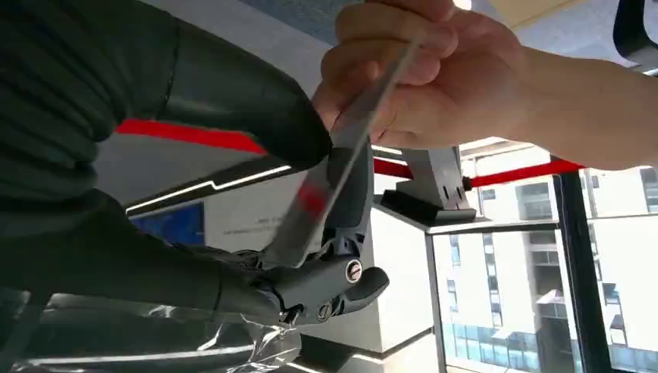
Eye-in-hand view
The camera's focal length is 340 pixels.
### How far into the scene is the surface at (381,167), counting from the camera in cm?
111cm

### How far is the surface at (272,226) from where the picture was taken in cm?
379cm

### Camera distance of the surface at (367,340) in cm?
287cm

